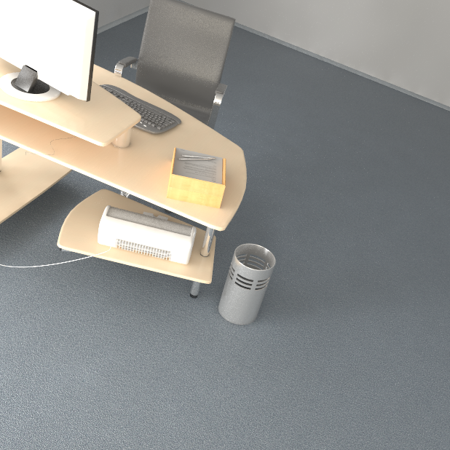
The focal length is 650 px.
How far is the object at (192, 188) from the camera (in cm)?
280.2
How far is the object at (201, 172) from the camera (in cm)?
276.8
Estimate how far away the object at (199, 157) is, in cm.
285.2
